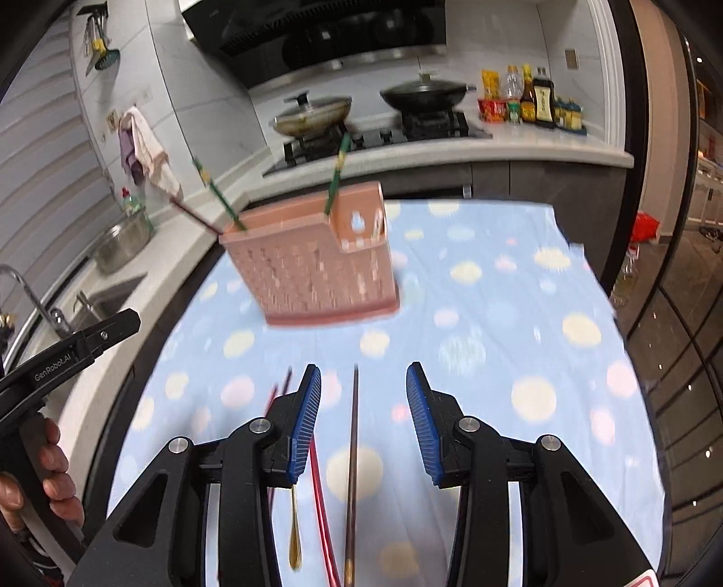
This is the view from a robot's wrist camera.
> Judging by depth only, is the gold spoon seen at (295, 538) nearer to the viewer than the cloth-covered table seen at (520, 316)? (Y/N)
Y
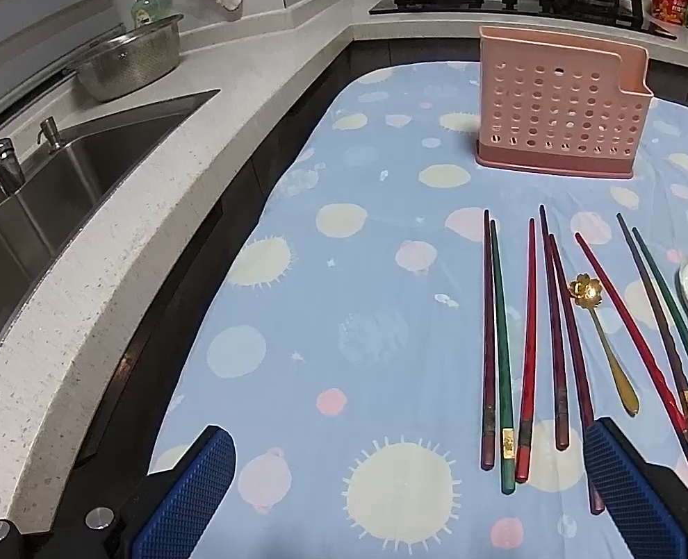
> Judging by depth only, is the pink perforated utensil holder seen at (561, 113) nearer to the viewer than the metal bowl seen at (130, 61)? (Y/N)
Y
